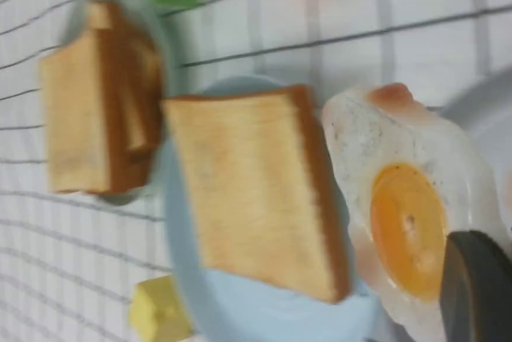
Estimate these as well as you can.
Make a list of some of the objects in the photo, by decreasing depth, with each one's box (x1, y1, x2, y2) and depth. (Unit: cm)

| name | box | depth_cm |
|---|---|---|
| bread slice | [40, 30, 126, 193] | 39.1 |
| bread slice | [162, 85, 350, 303] | 29.2 |

